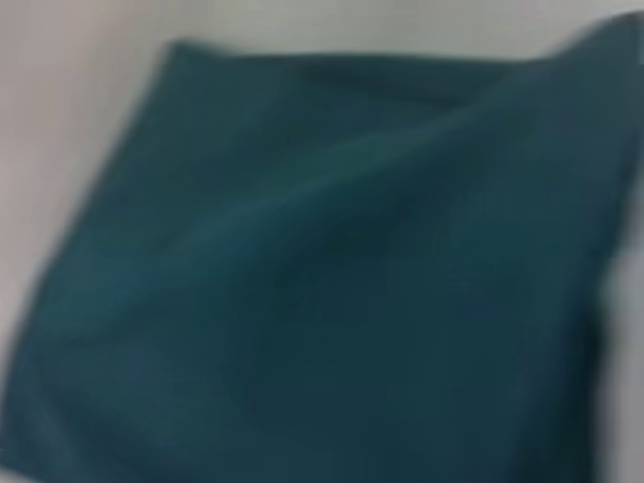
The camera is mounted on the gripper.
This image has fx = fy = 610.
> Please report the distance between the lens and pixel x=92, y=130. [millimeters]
about 356 mm
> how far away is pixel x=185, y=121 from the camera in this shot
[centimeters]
about 32.5 cm
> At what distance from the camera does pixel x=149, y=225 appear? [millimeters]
about 318 mm
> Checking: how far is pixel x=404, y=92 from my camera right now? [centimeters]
about 27.4 cm
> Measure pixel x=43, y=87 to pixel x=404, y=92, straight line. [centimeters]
about 24.8 cm
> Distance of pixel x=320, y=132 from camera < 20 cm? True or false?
false
